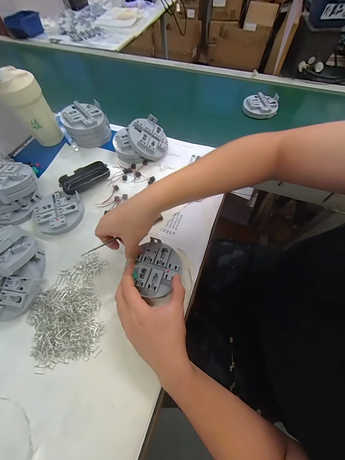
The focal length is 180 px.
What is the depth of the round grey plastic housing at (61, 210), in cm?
39.2
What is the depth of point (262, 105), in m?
0.54
